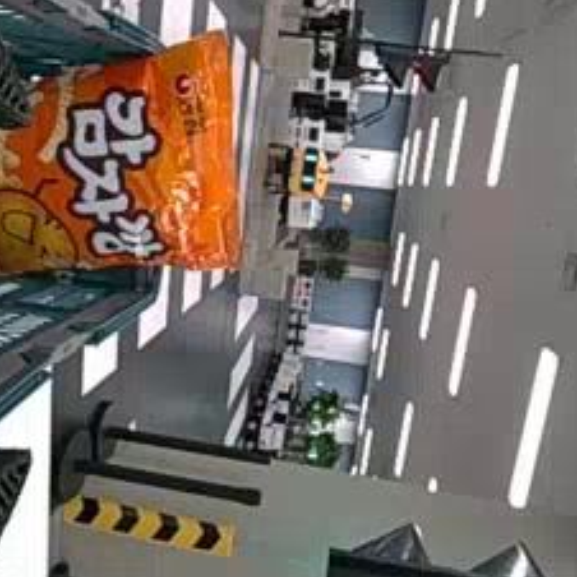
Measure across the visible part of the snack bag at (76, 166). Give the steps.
Real span ≈ 13.5 cm
Opposite edges: (70, 72), (84, 266)
Span in the image = √((84 − 70)² + (266 − 72)²) = 195 px
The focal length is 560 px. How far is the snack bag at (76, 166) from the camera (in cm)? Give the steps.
Depth = focal length × real span ÷ span in the image = 560 × 13.5 ÷ 195 = 38.8 cm
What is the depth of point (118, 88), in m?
0.365
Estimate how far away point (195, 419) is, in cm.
522.9
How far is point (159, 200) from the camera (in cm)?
38.5
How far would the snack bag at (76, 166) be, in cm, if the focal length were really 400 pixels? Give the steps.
Depth = focal length × real span ÷ span in the image = 400 × 13.5 ÷ 195 = 27.7 cm
